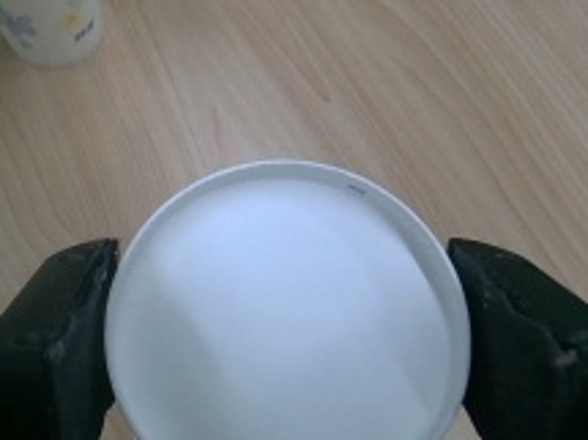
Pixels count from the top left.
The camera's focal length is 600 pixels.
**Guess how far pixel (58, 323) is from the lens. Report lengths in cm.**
The camera is 6.9 centimeters from pixel (58, 323).

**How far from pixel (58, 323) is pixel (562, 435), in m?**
Estimated: 0.062 meters.

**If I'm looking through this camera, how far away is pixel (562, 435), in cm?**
Maybe 7.3 centimeters.

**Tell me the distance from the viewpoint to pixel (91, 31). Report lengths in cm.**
It's about 31.0 centimeters away.

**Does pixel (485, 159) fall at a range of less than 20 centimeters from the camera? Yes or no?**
no

